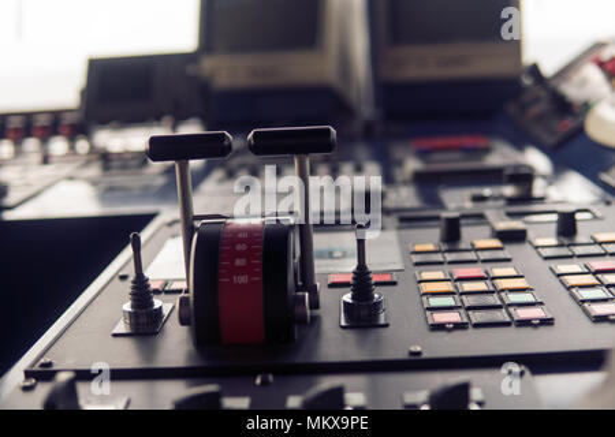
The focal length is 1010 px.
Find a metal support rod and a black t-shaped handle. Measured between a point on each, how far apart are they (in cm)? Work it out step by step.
Metal support rod: at (305, 226), depth ~ 77.4 cm
Black t-shaped handle: at (182, 171), depth ~ 77.4 cm
Offset in the image plane ~ 10.4 cm
Depth offset = 77.4 - 77.4 = 0.0 cm
Straight-line distance = sqrt(offset in the image plane**2 + depth offset**2) = sqrt(10.4**2 + 0.0**2) = 10.4 cm
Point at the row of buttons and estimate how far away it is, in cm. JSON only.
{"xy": [480, 298], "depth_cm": 79.1}
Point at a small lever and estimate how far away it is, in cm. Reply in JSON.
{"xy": [302, 171], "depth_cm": 76.7}
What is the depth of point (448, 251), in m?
0.903
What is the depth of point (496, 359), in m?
0.709
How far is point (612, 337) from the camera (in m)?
0.721
